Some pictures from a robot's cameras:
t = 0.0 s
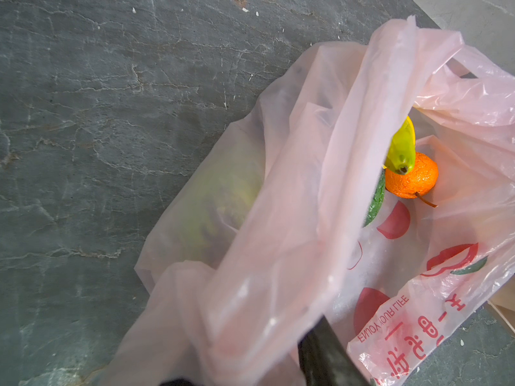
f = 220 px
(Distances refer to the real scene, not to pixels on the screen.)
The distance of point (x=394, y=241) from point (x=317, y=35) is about 10.1 inches.
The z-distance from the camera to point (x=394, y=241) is 9.9 inches.
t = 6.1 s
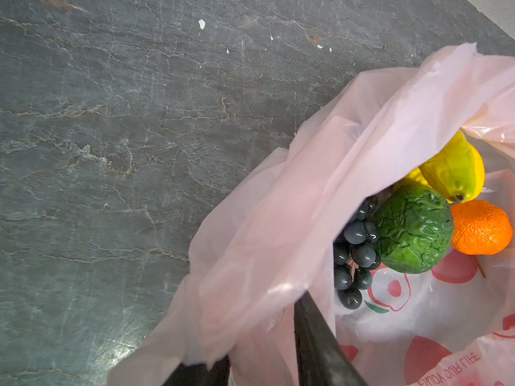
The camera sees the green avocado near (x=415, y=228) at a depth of 6.5 inches.
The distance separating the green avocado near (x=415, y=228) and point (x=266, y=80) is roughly 7.1 inches.
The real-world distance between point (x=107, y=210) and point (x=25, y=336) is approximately 3.1 inches.
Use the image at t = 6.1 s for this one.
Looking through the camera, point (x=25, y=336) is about 5.4 inches away.
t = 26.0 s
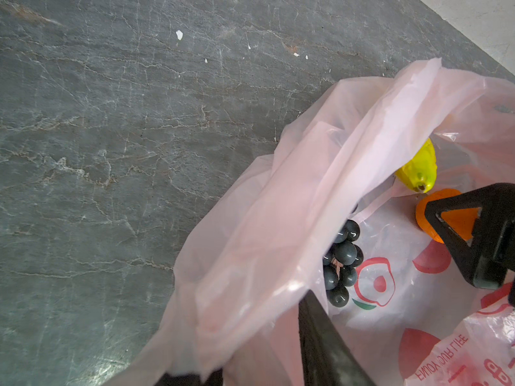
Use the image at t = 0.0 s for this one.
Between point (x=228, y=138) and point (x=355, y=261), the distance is 6.9 inches.
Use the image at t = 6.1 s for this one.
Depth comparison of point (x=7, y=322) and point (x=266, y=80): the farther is point (x=266, y=80).
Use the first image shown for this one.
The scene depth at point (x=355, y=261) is 8.9 inches.
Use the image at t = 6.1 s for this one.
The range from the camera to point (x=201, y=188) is 7.0 inches.
